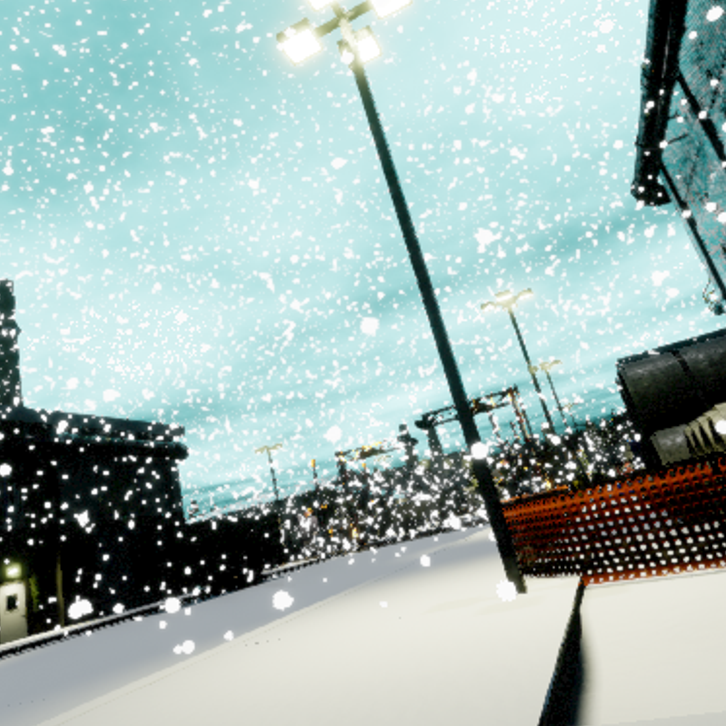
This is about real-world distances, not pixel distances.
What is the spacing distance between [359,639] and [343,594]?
248 inches

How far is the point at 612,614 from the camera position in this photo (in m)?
7.08

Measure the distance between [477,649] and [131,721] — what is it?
3225mm

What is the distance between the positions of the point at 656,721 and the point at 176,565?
95.2 feet

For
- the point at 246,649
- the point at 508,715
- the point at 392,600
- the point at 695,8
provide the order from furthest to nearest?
the point at 695,8 → the point at 392,600 → the point at 246,649 → the point at 508,715

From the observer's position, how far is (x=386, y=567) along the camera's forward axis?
81.1 feet

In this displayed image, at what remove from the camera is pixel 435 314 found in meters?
9.34

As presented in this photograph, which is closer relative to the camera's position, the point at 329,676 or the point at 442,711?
the point at 442,711

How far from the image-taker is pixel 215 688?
6576 mm

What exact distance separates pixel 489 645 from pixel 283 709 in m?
1.85

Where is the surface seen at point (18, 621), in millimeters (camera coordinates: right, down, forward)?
(-16141, 11873, 28708)

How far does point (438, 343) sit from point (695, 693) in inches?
204

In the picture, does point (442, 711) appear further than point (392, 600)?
No

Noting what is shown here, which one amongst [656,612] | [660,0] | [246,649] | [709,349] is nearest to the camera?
[656,612]

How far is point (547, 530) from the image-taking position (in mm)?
9160

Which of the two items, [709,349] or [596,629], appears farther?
[709,349]

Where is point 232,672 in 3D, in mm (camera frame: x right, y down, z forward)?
(-1533, 3463, 7301)

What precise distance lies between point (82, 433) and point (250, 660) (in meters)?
31.6

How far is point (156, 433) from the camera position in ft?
132

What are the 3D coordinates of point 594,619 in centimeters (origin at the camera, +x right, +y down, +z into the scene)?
(236, 264, 707)

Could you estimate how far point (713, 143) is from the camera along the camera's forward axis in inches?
918

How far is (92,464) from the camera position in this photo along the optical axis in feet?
117

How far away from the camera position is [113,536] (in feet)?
119
